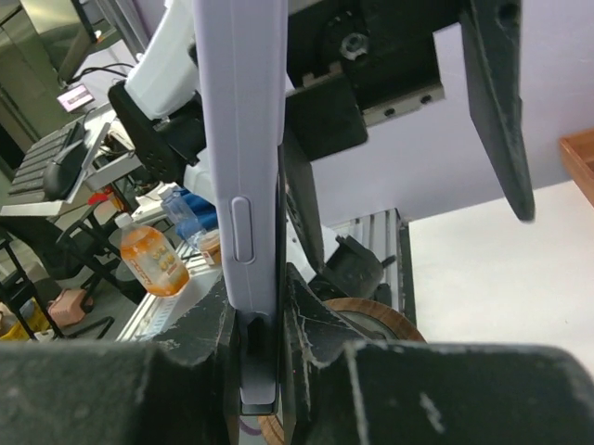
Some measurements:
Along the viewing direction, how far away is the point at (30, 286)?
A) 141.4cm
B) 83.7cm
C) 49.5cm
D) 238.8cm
D
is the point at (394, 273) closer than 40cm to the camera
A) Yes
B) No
B
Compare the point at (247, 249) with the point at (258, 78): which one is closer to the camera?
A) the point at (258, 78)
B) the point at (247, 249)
A
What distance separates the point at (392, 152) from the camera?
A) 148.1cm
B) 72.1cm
B
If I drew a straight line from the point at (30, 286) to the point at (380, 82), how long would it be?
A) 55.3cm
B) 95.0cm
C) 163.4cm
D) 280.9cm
D
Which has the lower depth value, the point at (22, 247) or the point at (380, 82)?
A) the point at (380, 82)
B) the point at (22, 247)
A
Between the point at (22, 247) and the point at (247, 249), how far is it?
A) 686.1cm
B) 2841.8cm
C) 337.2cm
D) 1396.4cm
C
